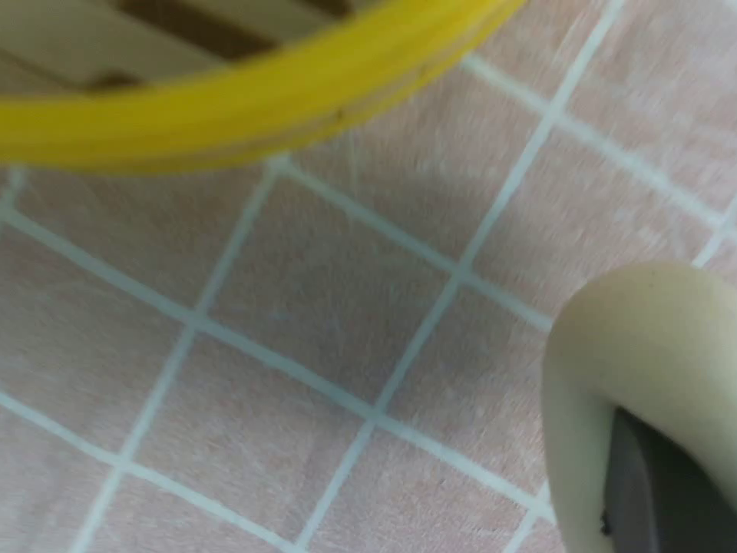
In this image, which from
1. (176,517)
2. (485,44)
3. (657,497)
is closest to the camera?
(657,497)

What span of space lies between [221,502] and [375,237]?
7.5 centimetres

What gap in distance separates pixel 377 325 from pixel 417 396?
0.020 meters

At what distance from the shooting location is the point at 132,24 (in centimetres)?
15.0

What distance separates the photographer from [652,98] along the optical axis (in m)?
0.153

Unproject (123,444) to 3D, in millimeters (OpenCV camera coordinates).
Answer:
(-58, 40, 166)

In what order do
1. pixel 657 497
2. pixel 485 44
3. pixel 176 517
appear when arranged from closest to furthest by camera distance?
pixel 657 497 < pixel 485 44 < pixel 176 517

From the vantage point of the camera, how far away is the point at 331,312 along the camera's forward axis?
0.161m

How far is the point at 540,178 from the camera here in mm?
156

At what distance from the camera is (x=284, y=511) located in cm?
17.1

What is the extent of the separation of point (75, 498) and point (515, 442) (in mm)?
106

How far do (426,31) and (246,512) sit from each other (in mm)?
125

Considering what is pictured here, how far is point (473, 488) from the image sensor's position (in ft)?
0.560

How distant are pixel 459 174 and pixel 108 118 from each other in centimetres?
8.5

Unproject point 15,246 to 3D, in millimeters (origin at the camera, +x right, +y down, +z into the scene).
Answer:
(-77, -7, 156)

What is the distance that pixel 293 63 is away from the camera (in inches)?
3.51

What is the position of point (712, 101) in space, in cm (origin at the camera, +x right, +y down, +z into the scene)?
(7.6, -3.9, 15.3)

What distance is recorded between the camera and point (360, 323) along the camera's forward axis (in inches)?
6.38

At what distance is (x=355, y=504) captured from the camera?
17.1 cm

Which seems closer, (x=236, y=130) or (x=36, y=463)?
(x=236, y=130)

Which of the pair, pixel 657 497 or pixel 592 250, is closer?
pixel 657 497

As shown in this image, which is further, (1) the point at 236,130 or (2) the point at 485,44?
(2) the point at 485,44
